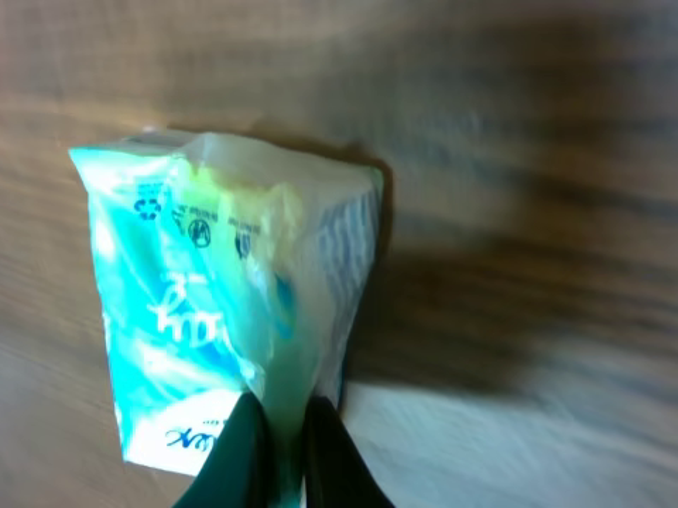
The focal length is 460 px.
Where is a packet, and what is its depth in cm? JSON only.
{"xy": [235, 219], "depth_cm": 7.5}
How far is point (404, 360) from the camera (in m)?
0.10
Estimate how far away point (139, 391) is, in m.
0.10
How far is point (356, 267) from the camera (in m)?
0.09
